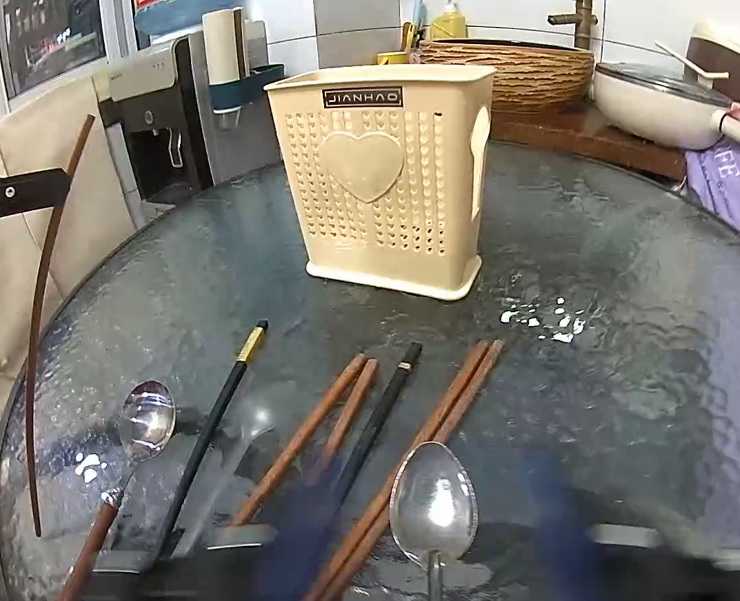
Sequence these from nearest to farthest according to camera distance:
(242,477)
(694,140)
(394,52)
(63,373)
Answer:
(242,477), (63,373), (694,140), (394,52)

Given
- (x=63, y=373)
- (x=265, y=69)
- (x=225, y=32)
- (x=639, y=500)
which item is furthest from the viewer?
(x=265, y=69)

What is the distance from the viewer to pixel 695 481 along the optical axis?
160 millimetres

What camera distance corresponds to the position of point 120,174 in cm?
100.7

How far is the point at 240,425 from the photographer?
232 millimetres

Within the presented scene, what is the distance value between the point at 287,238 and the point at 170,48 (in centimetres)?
65.9

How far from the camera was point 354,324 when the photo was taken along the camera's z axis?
292 millimetres

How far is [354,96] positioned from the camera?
0.235 m

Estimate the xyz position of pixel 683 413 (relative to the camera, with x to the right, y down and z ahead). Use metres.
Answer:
(0.185, 0.064, 0.195)

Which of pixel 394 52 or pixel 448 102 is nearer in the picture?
pixel 448 102

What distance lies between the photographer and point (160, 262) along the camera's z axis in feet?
1.363

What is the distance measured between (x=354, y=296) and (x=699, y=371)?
25.5 centimetres

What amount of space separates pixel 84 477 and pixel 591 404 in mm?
318

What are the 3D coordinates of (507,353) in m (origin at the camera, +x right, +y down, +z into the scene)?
(0.086, 0.032, 0.253)

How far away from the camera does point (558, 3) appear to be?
84.6cm

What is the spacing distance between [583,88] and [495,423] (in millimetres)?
819

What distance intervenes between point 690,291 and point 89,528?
46.9 centimetres

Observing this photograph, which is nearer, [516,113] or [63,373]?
[63,373]

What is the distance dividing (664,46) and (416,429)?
2.759ft

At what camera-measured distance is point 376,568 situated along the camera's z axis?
159 mm

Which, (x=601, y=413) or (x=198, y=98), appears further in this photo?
(x=198, y=98)

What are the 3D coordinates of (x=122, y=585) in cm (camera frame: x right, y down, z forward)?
(-4.9, 5.0, 5.6)

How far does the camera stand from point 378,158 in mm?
255
